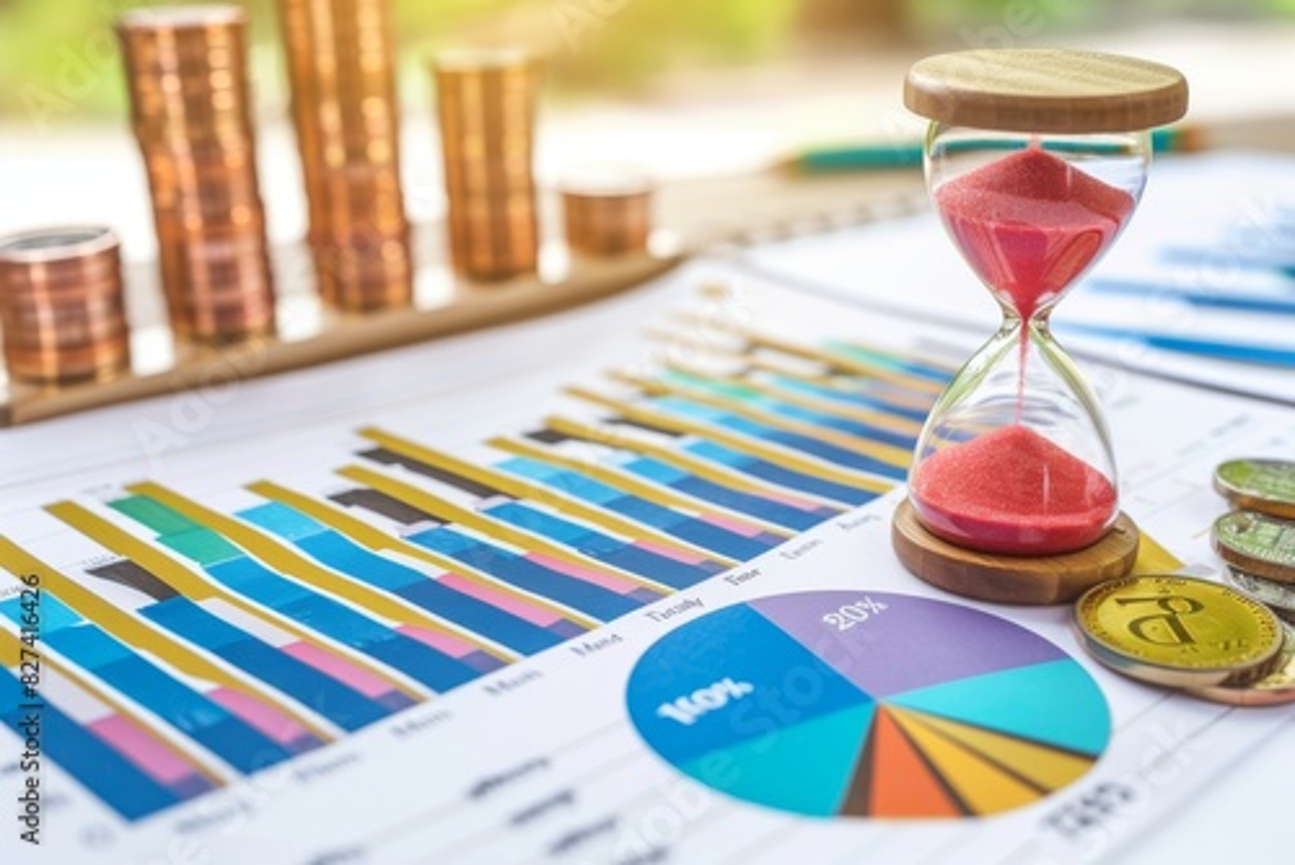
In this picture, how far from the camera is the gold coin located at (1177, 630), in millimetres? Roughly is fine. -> 341 millimeters
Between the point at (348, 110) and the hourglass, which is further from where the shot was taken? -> the point at (348, 110)
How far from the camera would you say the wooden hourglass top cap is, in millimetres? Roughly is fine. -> 334 millimeters
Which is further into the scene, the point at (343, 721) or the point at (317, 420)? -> the point at (317, 420)
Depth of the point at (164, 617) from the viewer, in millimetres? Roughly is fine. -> 354 millimeters
